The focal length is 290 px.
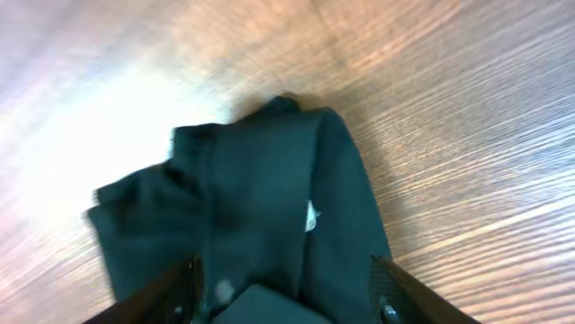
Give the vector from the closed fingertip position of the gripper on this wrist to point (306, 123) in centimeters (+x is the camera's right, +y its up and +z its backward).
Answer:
(1.2, 5.5, -6.2)

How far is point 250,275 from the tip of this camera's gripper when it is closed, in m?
0.095

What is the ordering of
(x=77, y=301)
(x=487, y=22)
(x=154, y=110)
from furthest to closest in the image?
(x=77, y=301) > (x=154, y=110) > (x=487, y=22)

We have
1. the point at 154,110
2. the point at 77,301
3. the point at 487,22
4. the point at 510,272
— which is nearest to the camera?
the point at 487,22

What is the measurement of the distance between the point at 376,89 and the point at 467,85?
5.0 cm

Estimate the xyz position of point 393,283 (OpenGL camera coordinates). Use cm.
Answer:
(2.9, -3.2, -7.7)

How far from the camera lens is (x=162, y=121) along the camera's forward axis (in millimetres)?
224

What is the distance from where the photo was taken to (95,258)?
28.3 centimetres

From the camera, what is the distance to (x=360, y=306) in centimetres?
17.9

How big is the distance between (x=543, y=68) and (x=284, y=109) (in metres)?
0.143

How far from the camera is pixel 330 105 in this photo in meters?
0.188

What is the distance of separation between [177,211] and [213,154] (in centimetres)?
5.0

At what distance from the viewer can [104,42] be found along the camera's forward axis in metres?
0.220

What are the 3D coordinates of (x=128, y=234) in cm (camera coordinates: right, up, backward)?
(-11.1, -5.2, -20.5)

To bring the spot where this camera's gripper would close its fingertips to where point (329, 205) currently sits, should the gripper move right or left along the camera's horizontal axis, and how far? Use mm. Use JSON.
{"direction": "right", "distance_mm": 27}

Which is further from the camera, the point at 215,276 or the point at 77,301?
the point at 77,301

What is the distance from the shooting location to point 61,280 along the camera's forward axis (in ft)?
1.003

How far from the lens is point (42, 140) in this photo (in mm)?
263

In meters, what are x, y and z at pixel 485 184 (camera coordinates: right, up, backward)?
(0.121, -0.015, -0.175)

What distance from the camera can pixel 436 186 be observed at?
18.3cm

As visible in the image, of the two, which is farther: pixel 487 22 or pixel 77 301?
pixel 77 301

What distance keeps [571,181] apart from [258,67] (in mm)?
196

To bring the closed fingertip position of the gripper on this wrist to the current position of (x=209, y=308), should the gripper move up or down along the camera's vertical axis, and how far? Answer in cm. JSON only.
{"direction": "down", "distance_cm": 5.8}

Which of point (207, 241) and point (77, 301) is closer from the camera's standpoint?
point (207, 241)

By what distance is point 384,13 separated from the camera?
167mm

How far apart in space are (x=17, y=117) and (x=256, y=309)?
10.89 inches
